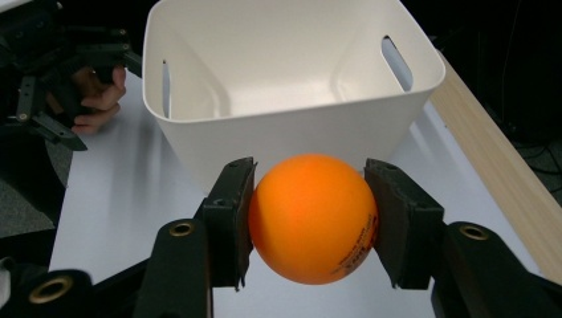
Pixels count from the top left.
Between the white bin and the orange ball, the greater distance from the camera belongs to the white bin.
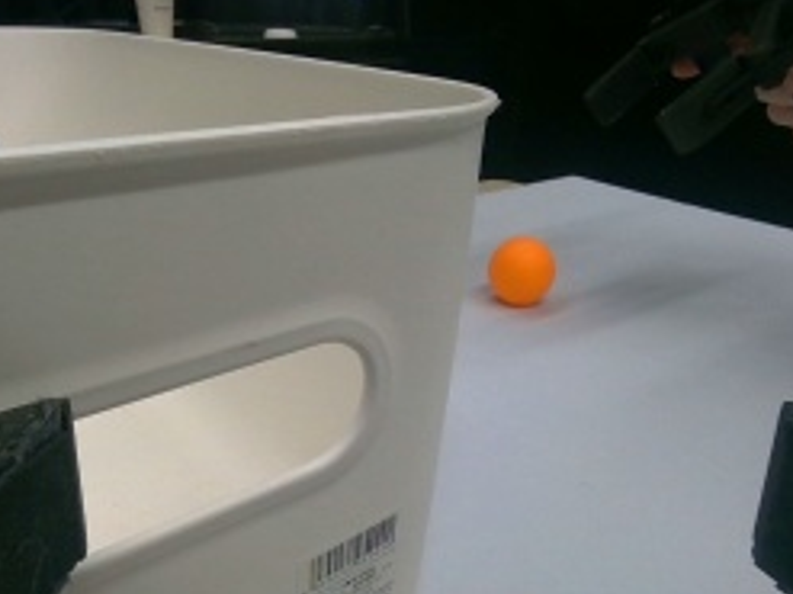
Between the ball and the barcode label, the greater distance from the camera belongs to the ball.
